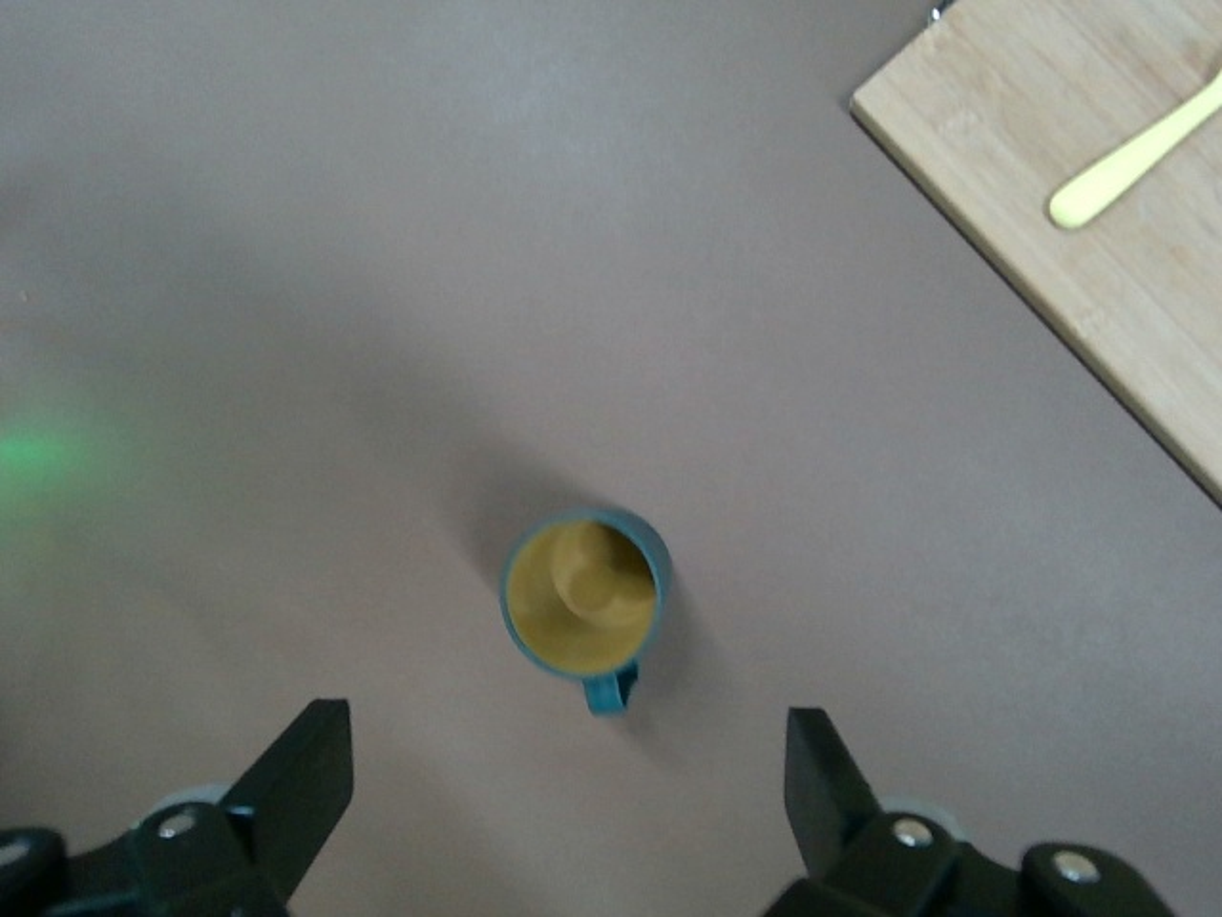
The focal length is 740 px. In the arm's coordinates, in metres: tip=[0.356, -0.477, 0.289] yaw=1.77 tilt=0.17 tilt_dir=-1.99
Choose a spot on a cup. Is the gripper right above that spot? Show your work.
Cup: pixel (587, 574)
Where the gripper would land: (668, 575)
Gap right in the image ≈ -0.052 m
Gap up in the image ≈ -0.001 m
Image right, in the arm's axes = (cos(yaw), sin(yaw)) = (cos(1.77), sin(1.77)) = (-0.198, 0.980)
Image up, in the arm's axes = (-sin(yaw), cos(yaw)) = (-0.980, -0.198)
Move = gap right × image right + gap up × image up = -0.052 × (-0.198, 0.980) + (-0.001) × (-0.980, -0.198) = (0.011, -0.051) m
Goal = tip + move = (0.356, -0.477) + (0.011, -0.051) = (0.367, -0.528) m
Distance to move = √(0.011² + (-0.051)²) = 0.052 m
Lined up (within 0.02 m)? 0.052 ≥ 0.02, so no
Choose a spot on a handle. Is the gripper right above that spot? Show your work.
Handle: pixel (1083, 195)
Where the gripper would land: (668, 575)
Gap right in the image ≈ 0.231 m
Gap up in the image ≈ 0.207 m
Image right, in the arm's axes = (cos(yaw), sin(yaw)) = (cos(1.77), sin(1.77)) = (-0.198, 0.980)
Image up, in the arm's axes = (-sin(yaw), cos(yaw)) = (-0.980, -0.198)
Move = gap right × image right + gap up × image up = 0.231 × (-0.198, 0.980) + 0.207 × (-0.980, -0.198) = (-0.249, 0.185) m
Goal = tip + move = (0.356, -0.477) + (-0.249, 0.185) = (0.107, -0.292) m
Distance to move = √((-0.249)² + 0.185²) = 0.310 m
Lined up (within 0.02 m)? 0.310 ≥ 0.02, so no
